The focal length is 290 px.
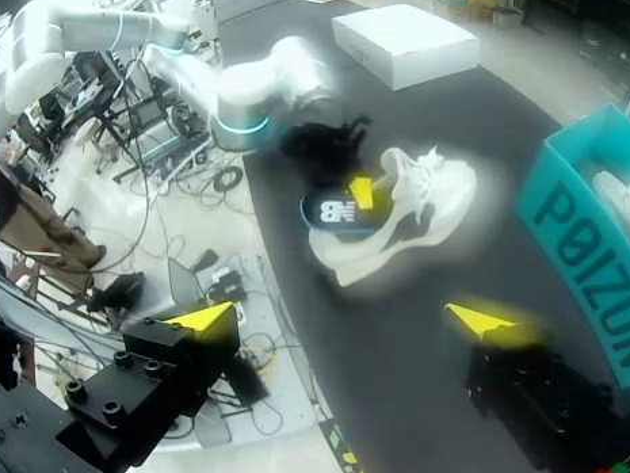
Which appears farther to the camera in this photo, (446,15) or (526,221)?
(446,15)

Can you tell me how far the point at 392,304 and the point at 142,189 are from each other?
211.7 cm

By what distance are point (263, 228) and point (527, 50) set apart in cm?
303.6

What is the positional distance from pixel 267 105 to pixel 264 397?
3.220 feet

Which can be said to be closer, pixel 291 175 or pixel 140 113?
pixel 291 175

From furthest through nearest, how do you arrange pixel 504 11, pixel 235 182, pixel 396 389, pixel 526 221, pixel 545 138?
pixel 504 11
pixel 235 182
pixel 545 138
pixel 526 221
pixel 396 389

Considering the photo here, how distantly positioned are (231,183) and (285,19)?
98.2 cm

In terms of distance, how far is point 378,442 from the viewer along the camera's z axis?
29.9 centimetres

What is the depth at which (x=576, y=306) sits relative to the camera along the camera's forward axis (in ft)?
0.963

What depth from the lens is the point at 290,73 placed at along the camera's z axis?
40.5 cm

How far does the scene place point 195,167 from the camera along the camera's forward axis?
1.826 m

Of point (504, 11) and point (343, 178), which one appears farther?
point (504, 11)

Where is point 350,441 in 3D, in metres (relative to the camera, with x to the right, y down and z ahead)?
(0.038, 0.275, 0.308)

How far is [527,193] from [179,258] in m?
1.577

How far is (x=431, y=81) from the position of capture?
23.76 inches

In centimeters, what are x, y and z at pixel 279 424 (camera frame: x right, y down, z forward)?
(-14.7, 70.4, 89.5)

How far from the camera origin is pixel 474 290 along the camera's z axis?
36.2 cm

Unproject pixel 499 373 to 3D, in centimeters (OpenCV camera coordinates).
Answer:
(4.8, 3.9, 5.9)

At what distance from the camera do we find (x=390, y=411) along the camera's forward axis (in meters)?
0.316

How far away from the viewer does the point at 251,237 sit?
1.428 m

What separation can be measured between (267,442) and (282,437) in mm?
69

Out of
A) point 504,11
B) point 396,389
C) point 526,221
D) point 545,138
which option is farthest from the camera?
point 504,11

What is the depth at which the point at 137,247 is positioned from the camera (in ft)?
5.285
